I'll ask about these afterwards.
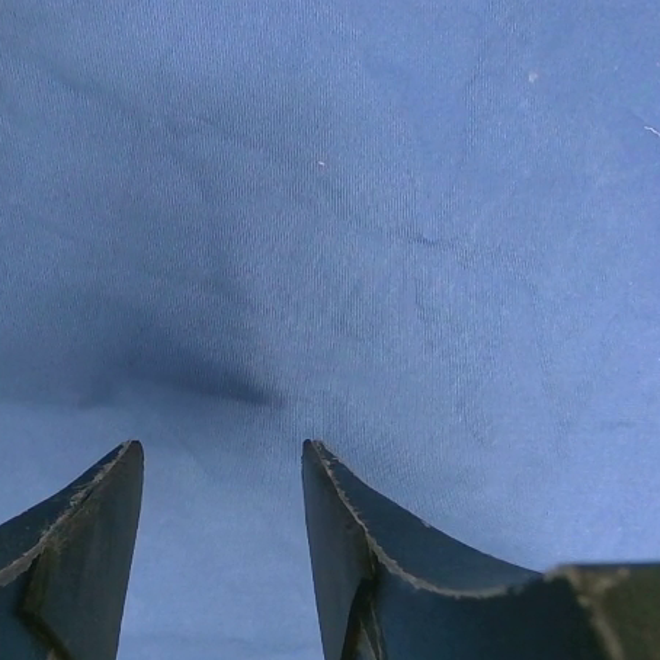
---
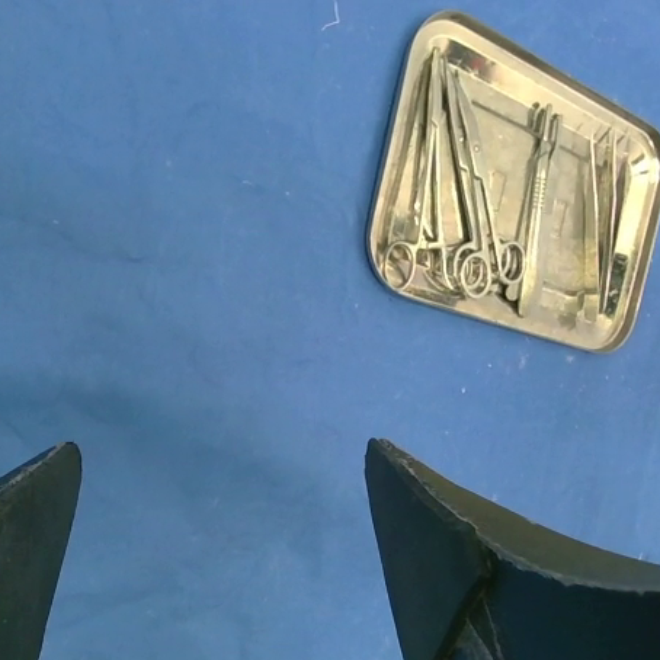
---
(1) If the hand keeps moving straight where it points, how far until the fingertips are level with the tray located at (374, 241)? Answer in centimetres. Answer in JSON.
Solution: {"value_cm": 18.1}
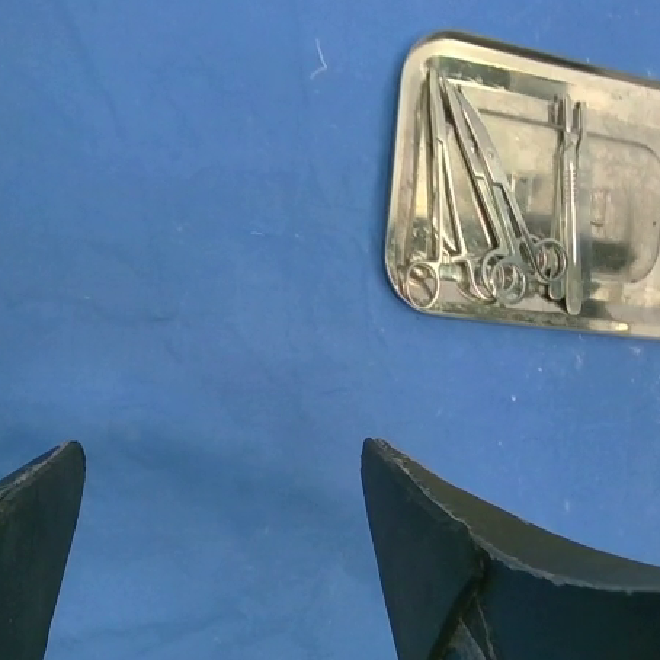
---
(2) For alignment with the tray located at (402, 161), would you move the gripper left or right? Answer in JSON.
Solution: {"value": "right"}
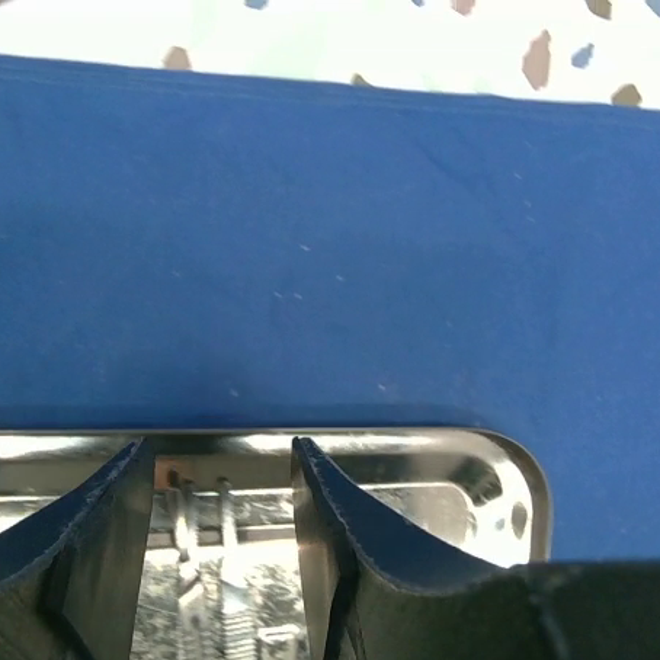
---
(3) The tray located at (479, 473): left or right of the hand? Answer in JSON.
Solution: {"value": "right"}
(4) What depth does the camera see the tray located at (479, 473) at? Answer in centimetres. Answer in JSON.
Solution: {"value_cm": 19.4}
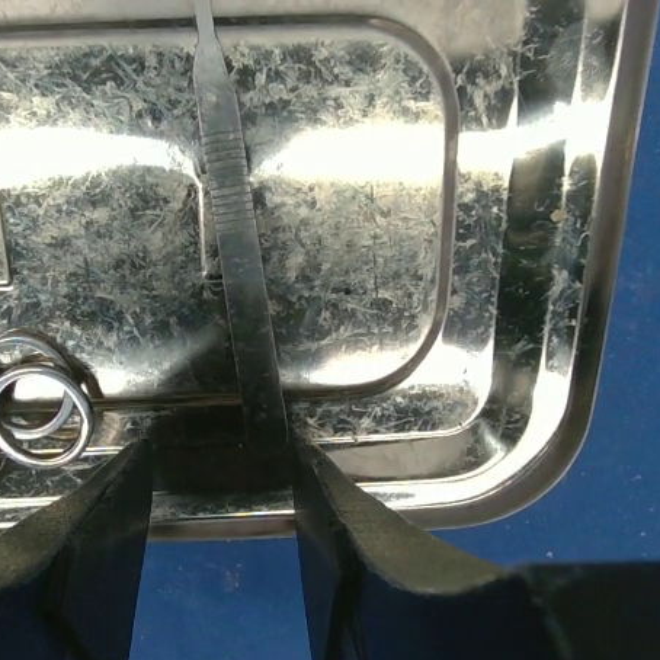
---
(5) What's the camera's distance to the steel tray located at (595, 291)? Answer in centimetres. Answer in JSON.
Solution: {"value_cm": 14.3}
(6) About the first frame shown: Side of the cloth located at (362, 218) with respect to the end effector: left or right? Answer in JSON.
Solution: {"value": "right"}
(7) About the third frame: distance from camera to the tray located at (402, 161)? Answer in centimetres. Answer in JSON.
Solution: {"value_cm": 32.9}
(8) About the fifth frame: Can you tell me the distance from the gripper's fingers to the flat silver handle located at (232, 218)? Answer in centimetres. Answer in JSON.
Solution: {"value_cm": 5.8}
